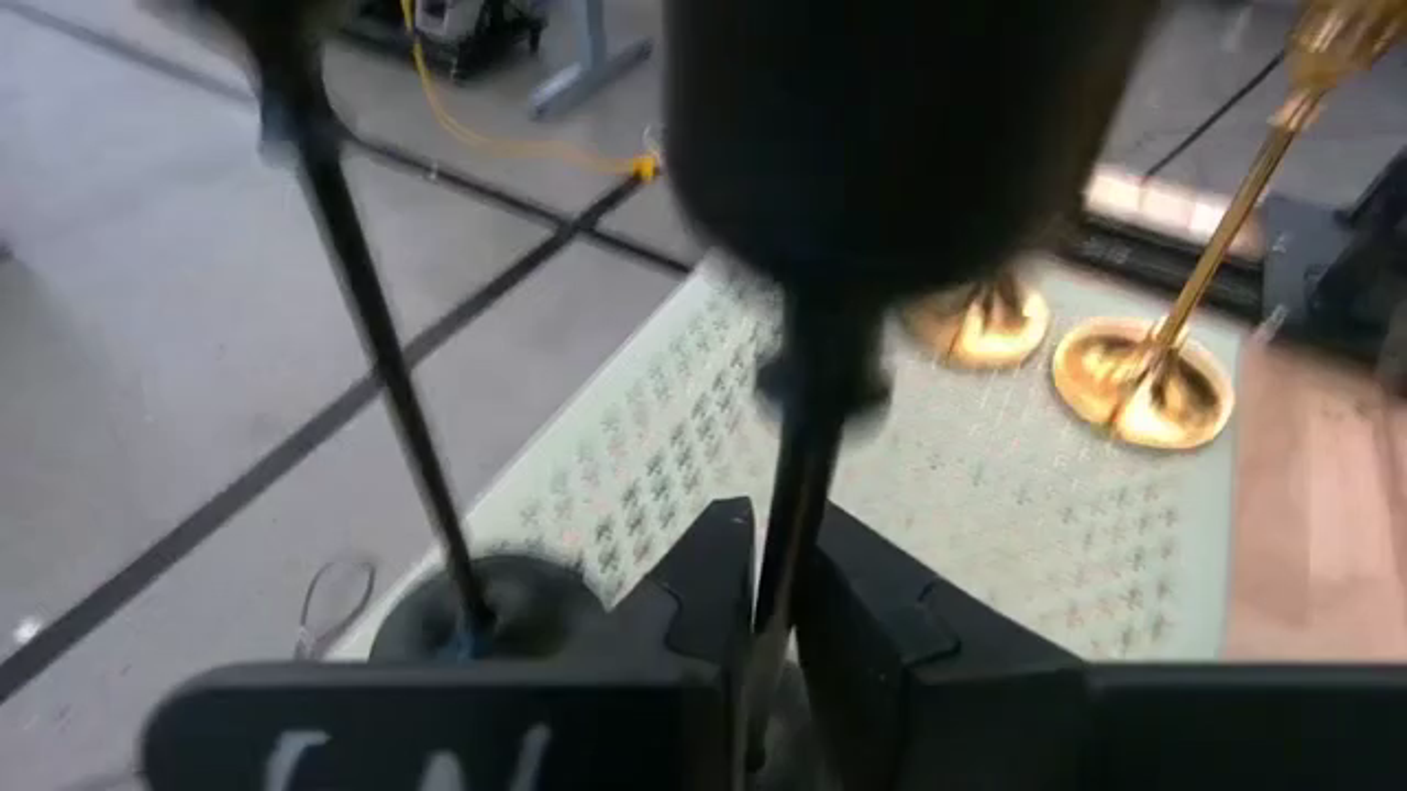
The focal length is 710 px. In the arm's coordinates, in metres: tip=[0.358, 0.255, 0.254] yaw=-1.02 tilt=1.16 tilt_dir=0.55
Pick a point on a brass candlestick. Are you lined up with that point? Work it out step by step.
Brass candlestick: at (979, 321)
Where the gripper would land if lowered straight down: (747, 773)
Offset right in the image ≈ 0.102 m
Offset up in the image ≈ 0.171 m
Image right, in the arm's axes = (cos(yaw), sin(yaw)) = (cos(-1.02), sin(-1.02)) = (0.523, -0.852)
Image up, in the arm's axes = (-sin(yaw), cos(yaw)) = (0.852, 0.523)
Move = offset right × image right + offset up × image up = 0.102 × (0.523, -0.852) + 0.171 × (0.852, 0.523) = (0.199, 0.003) m
Goal = tip + move = (0.358, 0.255) + (0.199, 0.003) = (0.557, 0.258) m
Distance to move = √(0.199² + 0.003²) = 0.199 m
Lined up (within 0.02 m)? 0.199 ≥ 0.02, so no
